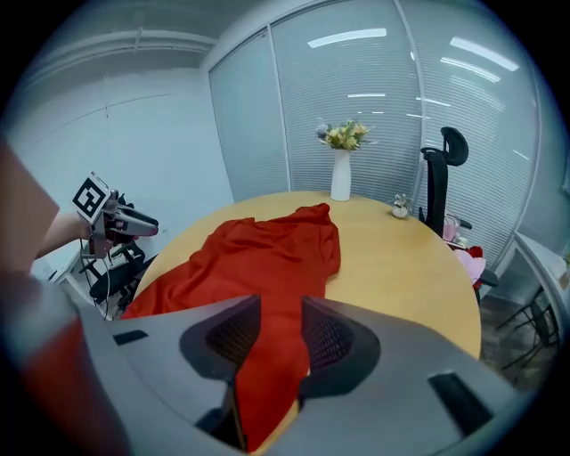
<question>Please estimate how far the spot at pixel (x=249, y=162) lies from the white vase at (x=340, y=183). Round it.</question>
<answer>about 126 cm</answer>
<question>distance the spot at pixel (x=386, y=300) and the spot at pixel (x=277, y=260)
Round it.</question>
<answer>about 24 cm</answer>
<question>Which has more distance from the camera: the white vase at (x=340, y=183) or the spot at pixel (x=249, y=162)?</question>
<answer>the spot at pixel (x=249, y=162)</answer>
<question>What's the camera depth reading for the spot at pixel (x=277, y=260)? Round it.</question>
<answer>about 31 cm</answer>
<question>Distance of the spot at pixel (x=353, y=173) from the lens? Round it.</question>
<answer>about 94 cm</answer>
